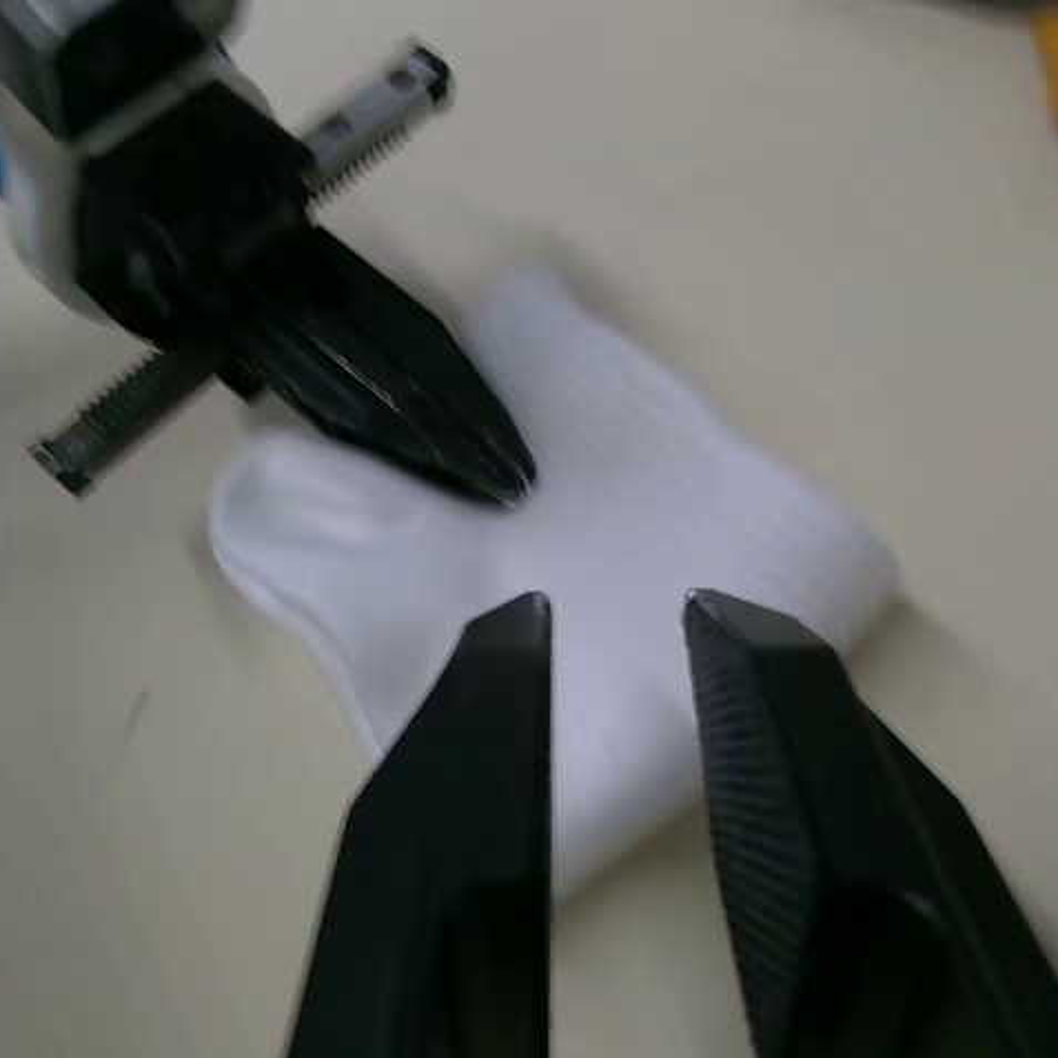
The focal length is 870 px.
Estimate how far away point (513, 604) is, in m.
0.093
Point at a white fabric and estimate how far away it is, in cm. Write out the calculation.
Location: (655, 504)
Edges: (362, 734), (699, 397)
Apparent span = √((699 − 362)² + (734 − 397)²) = 477 px
Physical span ≈ 9.0 cm
Distance from the camera = focal length × physical span ÷ apparent span = 870 × 9.0 ÷ 477 = 16.4 cm
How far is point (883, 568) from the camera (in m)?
0.140
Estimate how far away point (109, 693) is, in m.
0.194
